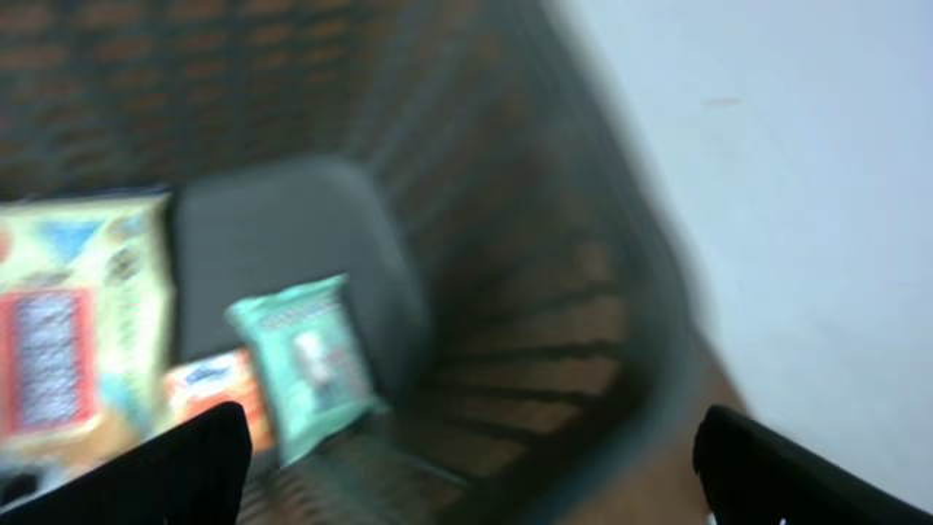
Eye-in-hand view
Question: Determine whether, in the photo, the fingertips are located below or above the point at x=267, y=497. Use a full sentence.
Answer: In the photo, the fingertips are above the point at x=267, y=497.

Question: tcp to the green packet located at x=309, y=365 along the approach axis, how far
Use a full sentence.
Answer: Moving straight along its axis, the tool tip reaches the level of the green packet located at x=309, y=365 after 0.221 m.

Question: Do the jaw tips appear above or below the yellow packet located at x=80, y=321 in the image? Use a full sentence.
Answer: In the image, the jaw tips are below the yellow packet located at x=80, y=321.

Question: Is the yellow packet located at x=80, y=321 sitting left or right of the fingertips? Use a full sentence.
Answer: To grasp the yellow packet located at x=80, y=321, the jaws have to slide left.

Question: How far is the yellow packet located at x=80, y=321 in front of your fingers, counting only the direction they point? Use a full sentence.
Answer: For the fingertips to be even with the yellow packet located at x=80, y=321, the arm must advance 0.180 m.

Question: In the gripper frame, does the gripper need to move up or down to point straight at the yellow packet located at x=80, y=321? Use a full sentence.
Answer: To aim directly at the yellow packet located at x=80, y=321, the end effector must shift, in its own frame, down.

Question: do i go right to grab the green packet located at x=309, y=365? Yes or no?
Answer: no

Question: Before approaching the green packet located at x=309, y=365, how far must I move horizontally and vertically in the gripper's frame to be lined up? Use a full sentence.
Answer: To center the green packet located at x=309, y=365 on the tool axis, the gripper moves 0.123 m left and 0.158 m down.

